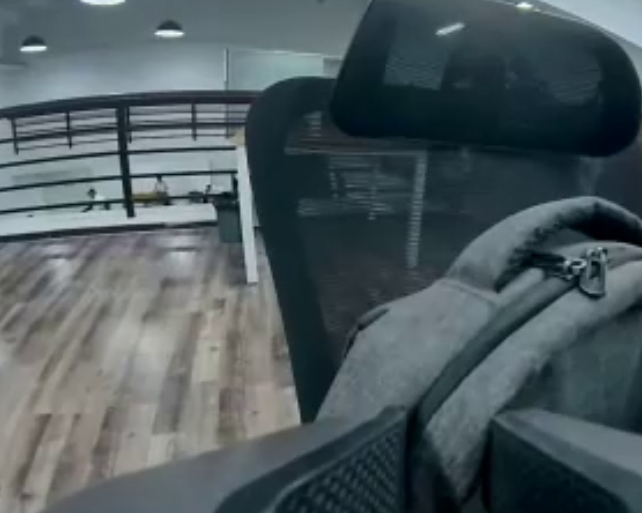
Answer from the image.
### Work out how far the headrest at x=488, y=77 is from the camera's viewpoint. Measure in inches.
about 11.6in

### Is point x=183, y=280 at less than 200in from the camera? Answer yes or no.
yes

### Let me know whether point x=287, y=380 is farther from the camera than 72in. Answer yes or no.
no

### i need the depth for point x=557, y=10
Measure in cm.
about 244.5cm

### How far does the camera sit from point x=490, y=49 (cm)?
about 28.6cm

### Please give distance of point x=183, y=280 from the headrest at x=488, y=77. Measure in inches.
about 81.7in

